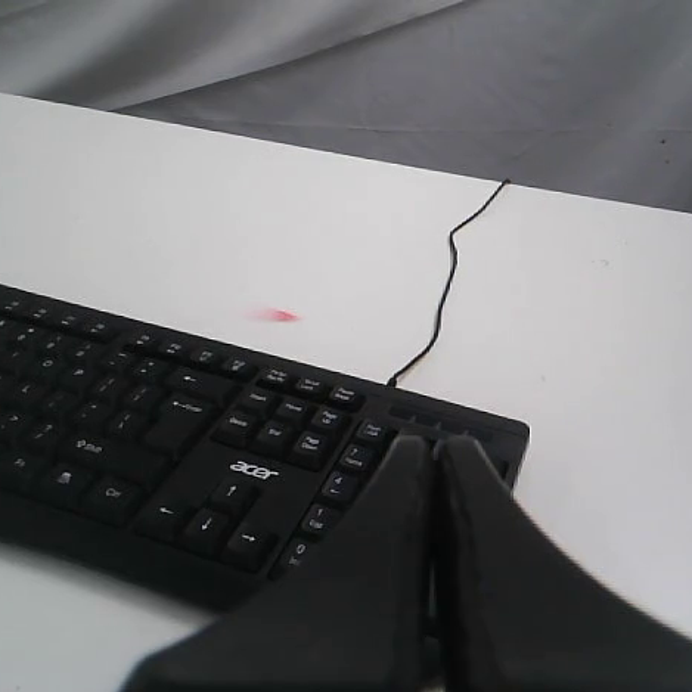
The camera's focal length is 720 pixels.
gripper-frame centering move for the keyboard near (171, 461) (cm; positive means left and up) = (+11.2, -9.7)
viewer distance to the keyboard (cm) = 32.4
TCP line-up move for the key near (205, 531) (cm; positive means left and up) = (+8.8, -10.7)
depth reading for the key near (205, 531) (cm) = 29.3
